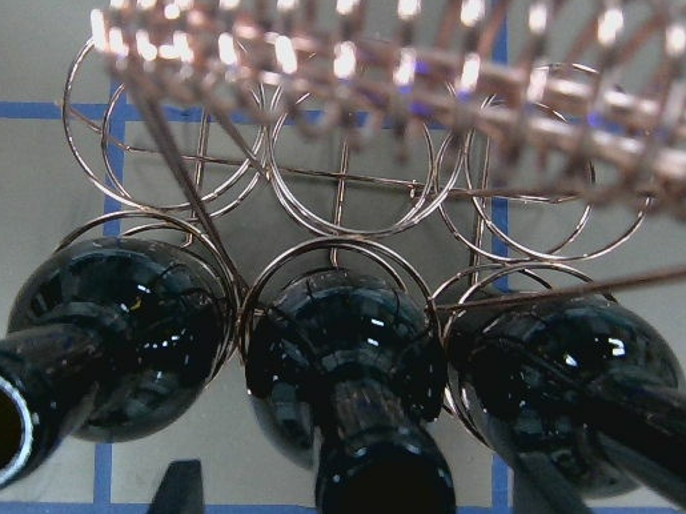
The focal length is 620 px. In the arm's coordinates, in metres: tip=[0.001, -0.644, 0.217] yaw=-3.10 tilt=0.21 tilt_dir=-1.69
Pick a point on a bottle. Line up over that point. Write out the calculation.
Bottle: pixel (346, 362)
Spot straight below the gripper: (355, 480)
Gap right in the image ~ 0.000 m
Gap up in the image ~ 0.028 m
Image right, in the arm's axes = (cos(yaw), sin(yaw)) = (cos(-3.10), sin(-3.10)) = (-0.999, -0.042)
Image up, in the arm's axes = (-sin(yaw), cos(yaw)) = (0.042, -0.999)
Move = gap right * image right + gap up * image up = 0.000 * (-0.999, -0.042) + 0.028 * (0.042, -0.999) = (0.001, -0.028) m
Target = tip + move = (0.001, -0.644) + (0.001, -0.028) = (0.002, -0.672) m
Distance to move = sqrt(0.001**2 + (-0.028)**2) = 0.028 m
Lined up before moving (within 0.02 m)? 0.028 >= 0.02, so no
